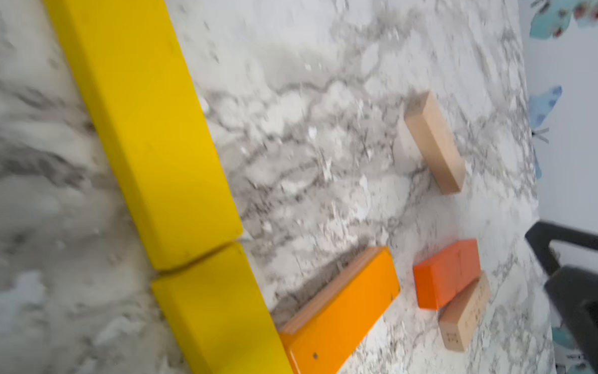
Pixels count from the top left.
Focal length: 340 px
Operator: How far is the spot at (349,43) located from the spot at (200,80)? (Unit: millimetres)
Robot: Around 113 mm
Operator: Is the spot at (472,88) less than 300 mm from the camera?
Robot: No
Operator: From this vantage point, how far off is the spot at (409,285)? (Unit: millimetres)
Robot: Around 228 mm
Operator: Kindly provide the distance between the spot at (472,88) and the spot at (409,285). (Unit: millimetres)
Robot: Around 239 mm
Operator: the spot at (349,43) or the spot at (581,207) nearer to camera
Robot: The spot at (349,43)
Operator: Is it the spot at (345,343) or the spot at (458,97) that's farther from the camera?
Robot: The spot at (458,97)
